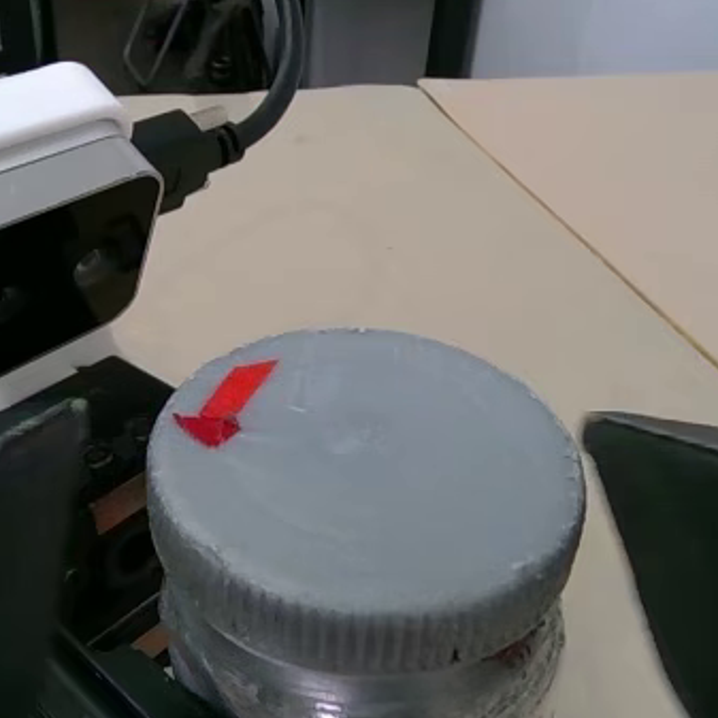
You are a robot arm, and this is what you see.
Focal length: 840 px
The width of the lid is 4.6 cm.
Measured from the camera, the lid is 8.9 cm away.
